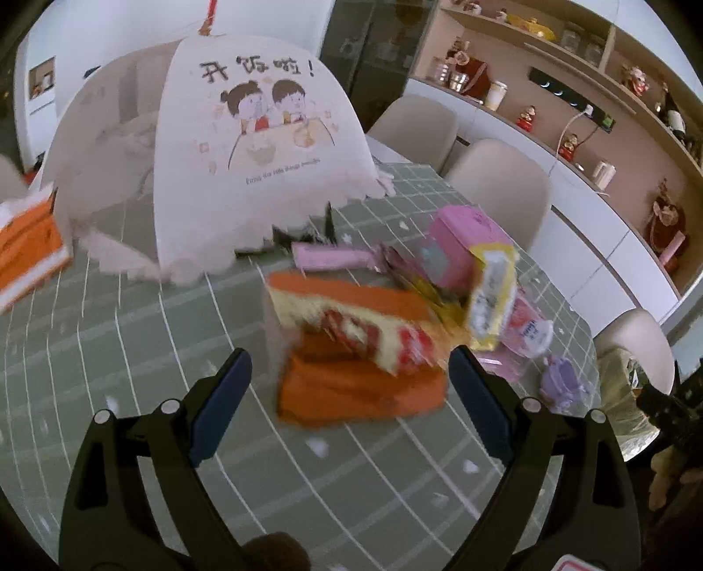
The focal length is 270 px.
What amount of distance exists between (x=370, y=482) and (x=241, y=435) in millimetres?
102

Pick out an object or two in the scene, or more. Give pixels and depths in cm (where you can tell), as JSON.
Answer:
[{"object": "purple toy cart", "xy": [562, 382], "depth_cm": 21.7}, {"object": "white mesh food cover", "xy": [229, 145]}, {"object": "pink box", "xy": [465, 239], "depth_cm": 24.2}, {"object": "yellow wrapper", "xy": [490, 299], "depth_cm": 23.6}, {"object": "orange snack box", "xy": [351, 346], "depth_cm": 15.9}, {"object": "green checked tablecloth", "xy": [131, 333], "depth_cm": 17.8}]

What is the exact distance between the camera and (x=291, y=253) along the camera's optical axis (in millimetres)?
284

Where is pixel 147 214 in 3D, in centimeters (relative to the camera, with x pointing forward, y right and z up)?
(25.1, -24.1, 7.8)

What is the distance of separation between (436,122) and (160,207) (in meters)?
1.054

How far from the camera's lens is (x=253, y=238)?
11.17 inches

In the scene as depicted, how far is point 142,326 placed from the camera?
0.186 metres

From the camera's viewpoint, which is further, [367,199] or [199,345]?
[367,199]

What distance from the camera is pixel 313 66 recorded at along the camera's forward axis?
0.302 meters

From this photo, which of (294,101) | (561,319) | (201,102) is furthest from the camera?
(561,319)

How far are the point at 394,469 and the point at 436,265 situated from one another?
210mm

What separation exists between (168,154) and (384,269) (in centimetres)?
26.8

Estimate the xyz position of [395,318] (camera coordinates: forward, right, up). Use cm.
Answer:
(17.5, 3.0, -2.5)

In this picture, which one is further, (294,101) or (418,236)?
(418,236)

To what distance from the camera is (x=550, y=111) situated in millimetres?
839

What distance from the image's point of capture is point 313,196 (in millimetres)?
347

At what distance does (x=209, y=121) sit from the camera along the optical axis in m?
0.221

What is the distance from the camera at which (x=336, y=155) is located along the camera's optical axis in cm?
36.2
